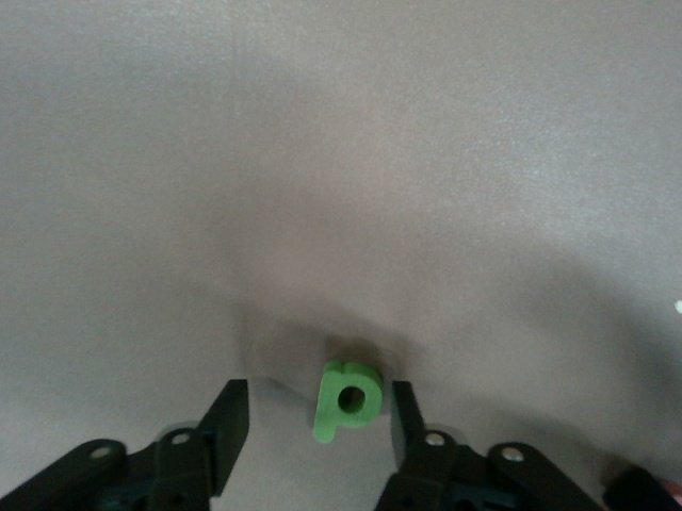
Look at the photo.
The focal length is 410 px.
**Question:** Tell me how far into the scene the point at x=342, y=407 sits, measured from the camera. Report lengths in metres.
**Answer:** 0.154 m

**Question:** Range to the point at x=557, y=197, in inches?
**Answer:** 5.5 in

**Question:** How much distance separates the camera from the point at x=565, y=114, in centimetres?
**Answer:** 13.2 cm

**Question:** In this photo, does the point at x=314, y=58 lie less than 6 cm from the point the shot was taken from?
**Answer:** No

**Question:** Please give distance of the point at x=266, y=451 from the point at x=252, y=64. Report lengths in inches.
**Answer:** 5.8 in

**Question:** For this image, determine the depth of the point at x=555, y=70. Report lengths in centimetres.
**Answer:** 12.9 cm

